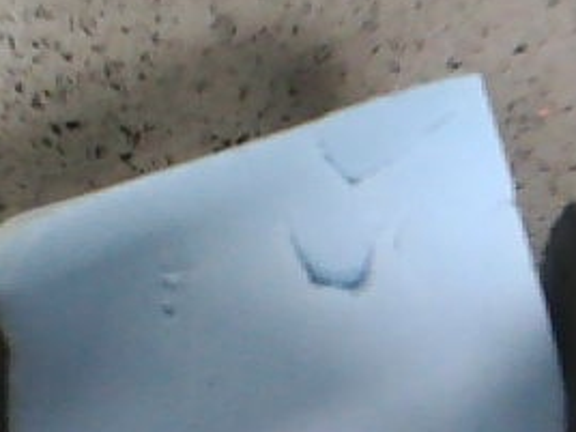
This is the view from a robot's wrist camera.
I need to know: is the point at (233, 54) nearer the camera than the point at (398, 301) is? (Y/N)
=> N
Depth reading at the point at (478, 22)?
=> 0.211 m
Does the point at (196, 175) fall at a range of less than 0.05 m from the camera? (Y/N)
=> N
